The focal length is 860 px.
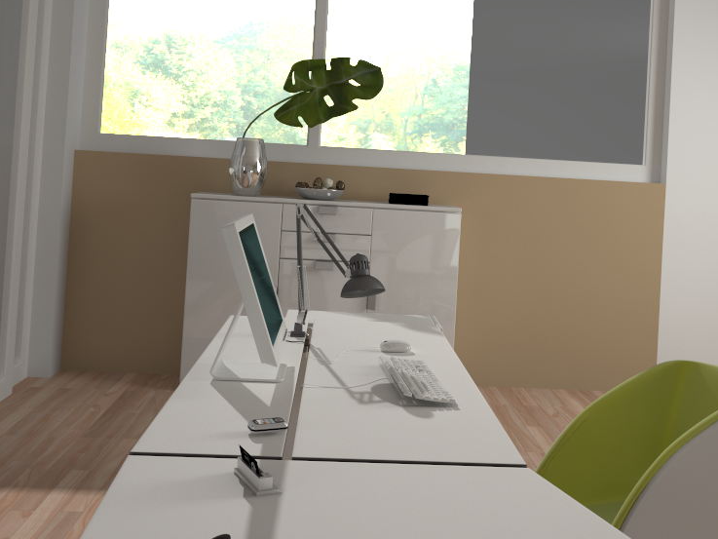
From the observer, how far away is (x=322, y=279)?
4891mm

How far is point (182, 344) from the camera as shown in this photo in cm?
492

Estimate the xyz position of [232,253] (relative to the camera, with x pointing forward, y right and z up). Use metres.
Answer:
(2.21, -0.32, 0.04)

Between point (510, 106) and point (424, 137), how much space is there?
1.92ft

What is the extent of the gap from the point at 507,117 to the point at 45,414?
309cm

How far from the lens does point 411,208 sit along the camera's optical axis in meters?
4.86

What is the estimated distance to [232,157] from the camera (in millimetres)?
4898

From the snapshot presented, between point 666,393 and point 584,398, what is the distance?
2.90 metres

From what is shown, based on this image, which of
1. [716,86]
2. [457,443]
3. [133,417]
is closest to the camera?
[457,443]

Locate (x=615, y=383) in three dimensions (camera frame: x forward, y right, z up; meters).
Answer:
(5.39, 1.59, -0.70)

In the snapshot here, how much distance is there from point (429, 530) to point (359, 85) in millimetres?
4088

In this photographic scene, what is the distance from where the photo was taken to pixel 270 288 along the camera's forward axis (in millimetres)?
2590

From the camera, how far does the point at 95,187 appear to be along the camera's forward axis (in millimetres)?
5173

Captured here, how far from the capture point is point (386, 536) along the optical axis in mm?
1445

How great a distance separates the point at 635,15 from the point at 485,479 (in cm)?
432

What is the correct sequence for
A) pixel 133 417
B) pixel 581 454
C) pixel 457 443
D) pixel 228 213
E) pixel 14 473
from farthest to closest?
1. pixel 228 213
2. pixel 133 417
3. pixel 14 473
4. pixel 581 454
5. pixel 457 443

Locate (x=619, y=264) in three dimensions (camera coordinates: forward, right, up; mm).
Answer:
(5306, 1618, 28)

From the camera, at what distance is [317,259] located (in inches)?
194

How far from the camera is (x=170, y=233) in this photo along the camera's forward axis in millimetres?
5219

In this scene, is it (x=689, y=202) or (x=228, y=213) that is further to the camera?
(x=689, y=202)

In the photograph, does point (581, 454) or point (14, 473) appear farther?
point (14, 473)

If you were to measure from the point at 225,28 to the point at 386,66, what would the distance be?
1.02 meters

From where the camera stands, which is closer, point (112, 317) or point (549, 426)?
point (549, 426)
